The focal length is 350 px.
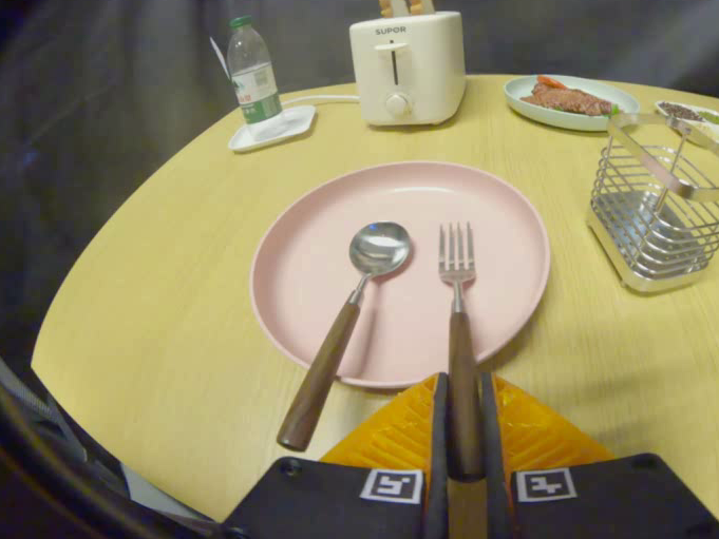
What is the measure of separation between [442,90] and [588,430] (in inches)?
16.61

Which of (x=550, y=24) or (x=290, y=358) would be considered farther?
(x=550, y=24)

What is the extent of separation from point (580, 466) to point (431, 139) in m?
0.406

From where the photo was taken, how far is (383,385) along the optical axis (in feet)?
0.546

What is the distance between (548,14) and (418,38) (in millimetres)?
429

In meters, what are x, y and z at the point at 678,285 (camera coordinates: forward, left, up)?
(0.163, -0.215, -0.019)

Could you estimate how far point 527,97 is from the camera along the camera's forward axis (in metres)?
0.380

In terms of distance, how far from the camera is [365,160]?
0.381 metres

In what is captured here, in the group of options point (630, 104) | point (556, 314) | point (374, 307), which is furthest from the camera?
point (630, 104)

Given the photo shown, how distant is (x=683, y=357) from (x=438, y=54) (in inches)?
16.46

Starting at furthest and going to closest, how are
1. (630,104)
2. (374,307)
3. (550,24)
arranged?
1. (550,24)
2. (630,104)
3. (374,307)

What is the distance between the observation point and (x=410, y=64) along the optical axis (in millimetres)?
335

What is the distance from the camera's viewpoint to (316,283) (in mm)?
256

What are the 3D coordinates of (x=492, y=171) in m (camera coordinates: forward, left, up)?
(0.312, -0.129, 0.113)

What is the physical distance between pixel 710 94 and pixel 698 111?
0.277 m

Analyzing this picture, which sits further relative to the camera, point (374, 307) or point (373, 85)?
point (373, 85)

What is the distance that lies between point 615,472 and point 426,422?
6.6 cm

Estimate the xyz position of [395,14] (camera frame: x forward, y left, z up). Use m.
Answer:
(0.346, -0.012, 0.391)

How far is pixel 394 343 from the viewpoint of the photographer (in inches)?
8.13

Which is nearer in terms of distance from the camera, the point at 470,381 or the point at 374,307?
the point at 470,381

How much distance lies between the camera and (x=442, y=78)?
0.349 m

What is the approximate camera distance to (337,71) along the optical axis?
712 mm

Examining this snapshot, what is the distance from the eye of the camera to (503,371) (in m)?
0.176
